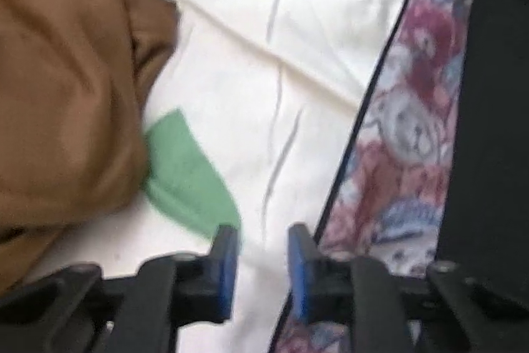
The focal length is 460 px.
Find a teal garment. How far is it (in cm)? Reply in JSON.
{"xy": [182, 186], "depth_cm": 19.4}
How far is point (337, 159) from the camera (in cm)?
20.4
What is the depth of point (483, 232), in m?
0.179
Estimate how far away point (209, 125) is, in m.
0.211
